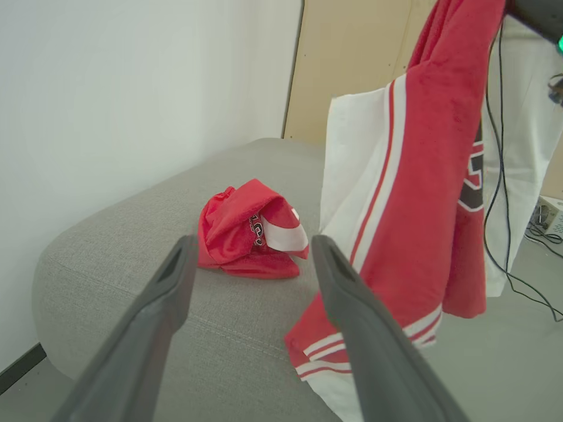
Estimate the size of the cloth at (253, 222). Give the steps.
Physical span ~ 12.5 cm
Edges: (253, 179), (253, 277)
Span in pixels = 277 - 179 = 98 px
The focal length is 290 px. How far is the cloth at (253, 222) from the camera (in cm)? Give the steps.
Depth = focal length * physical span / span in pixels = 290 * 12.5 / 98 = 37.0 cm
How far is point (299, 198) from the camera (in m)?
0.612
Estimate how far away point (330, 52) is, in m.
1.705
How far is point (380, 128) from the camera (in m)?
0.208
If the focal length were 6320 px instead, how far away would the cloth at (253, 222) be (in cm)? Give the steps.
Depth = focal length * physical span / span in pixels = 6320 * 12.5 / 98 = 806.1 cm
